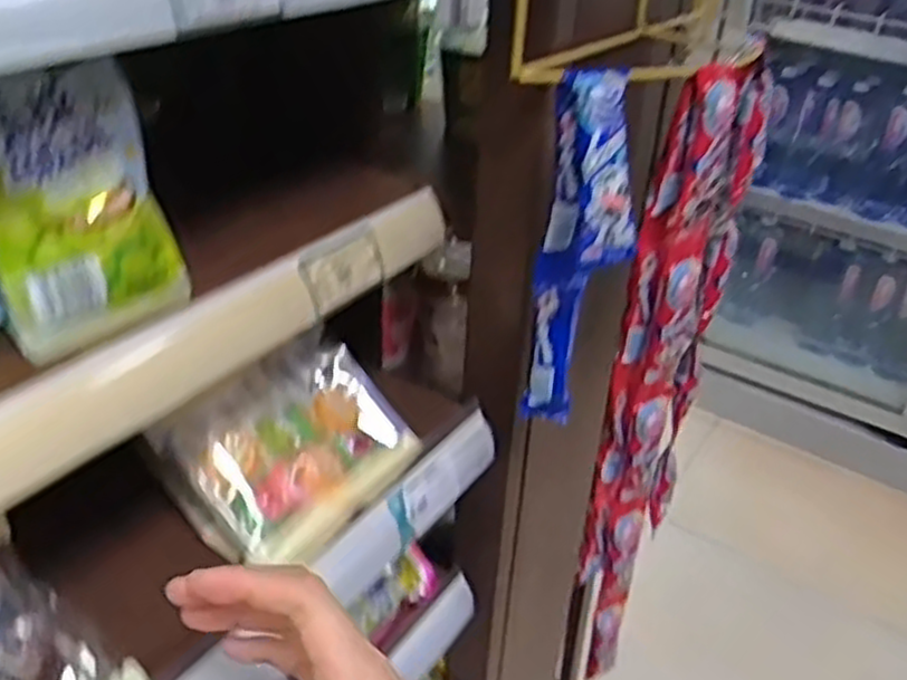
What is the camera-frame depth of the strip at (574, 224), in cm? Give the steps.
Opposite edges: (608, 68), (563, 423)
Physical size across the line of sight ≈ 22.7 cm
Size in the image = √((608 − 563)² + (423 − 68)²) = 358 px
Focal length ≈ 850 px
Distance from the camera = focal length × physical size / size in the image = 850 × 22.7 / 358 = 53.9 cm
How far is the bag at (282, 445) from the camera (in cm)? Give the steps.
Opposite edges: (190, 523), (375, 385)
Physical size across the line of sight ≈ 15.5 cm
Size in the image = √((375 − 190)² + (523 − 385)²) = 231 px
Distance from the camera = focal length × physical size / size in the image = 850 × 15.5 / 231 = 57.0 cm
